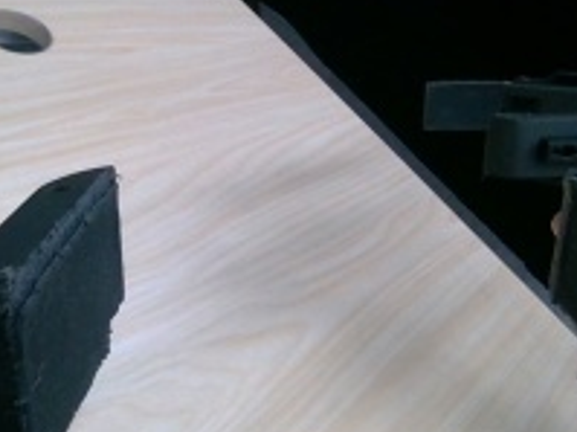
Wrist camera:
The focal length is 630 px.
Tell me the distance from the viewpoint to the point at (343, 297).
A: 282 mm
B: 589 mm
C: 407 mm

C

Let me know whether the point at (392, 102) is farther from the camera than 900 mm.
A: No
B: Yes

B

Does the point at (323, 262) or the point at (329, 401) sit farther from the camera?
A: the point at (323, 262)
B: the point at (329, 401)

A

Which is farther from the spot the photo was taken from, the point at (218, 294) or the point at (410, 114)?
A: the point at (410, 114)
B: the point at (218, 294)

A

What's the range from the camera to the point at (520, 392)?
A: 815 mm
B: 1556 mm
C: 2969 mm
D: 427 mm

D

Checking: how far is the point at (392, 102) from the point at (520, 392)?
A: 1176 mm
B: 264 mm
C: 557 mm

A

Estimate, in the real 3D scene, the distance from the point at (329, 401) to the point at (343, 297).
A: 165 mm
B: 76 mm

B

